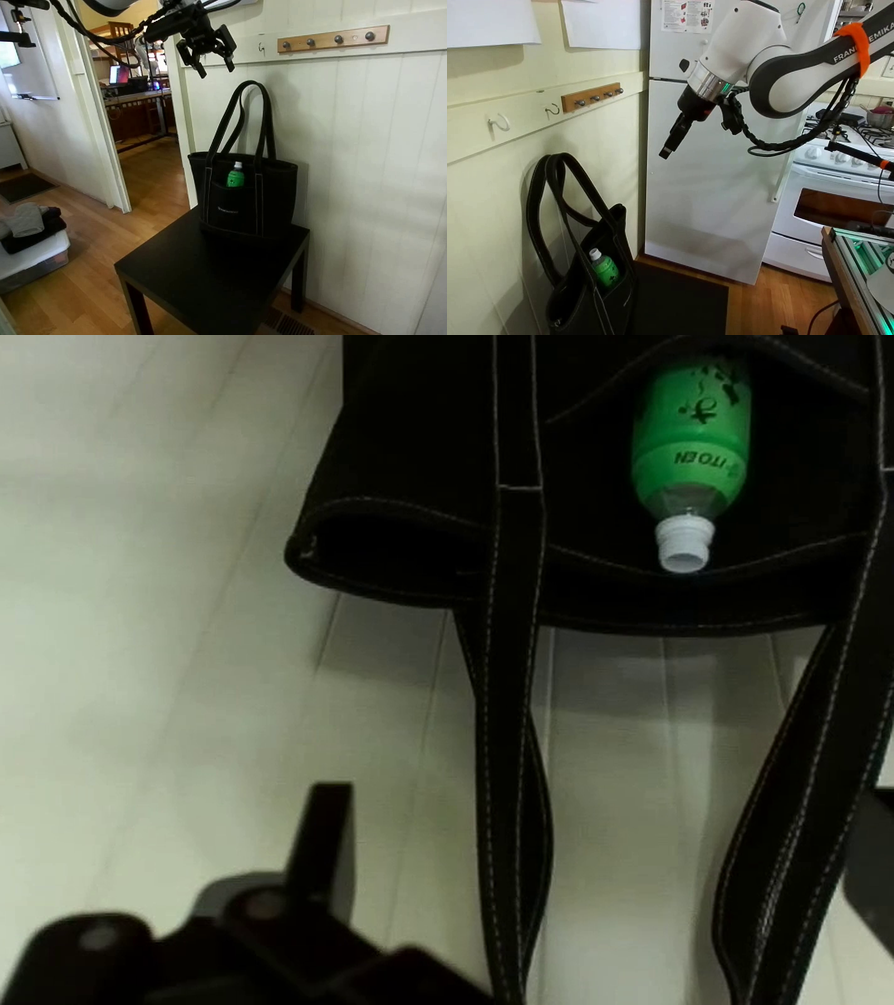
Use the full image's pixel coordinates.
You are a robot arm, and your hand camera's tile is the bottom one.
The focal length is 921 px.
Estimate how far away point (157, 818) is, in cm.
56.2
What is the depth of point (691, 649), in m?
0.69
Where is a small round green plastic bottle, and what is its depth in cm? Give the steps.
Pixel: (693, 440)
Endpoints: (685, 574), (694, 358)
Size in the image = √((694 - 685)² + (574 - 358)²) = 216 px
Actual size ≈ 12.0 cm
Depth = focal length × actual size / size in the image = 921 × 12.0 / 216 = 51.2 cm
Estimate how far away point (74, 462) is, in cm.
81.8
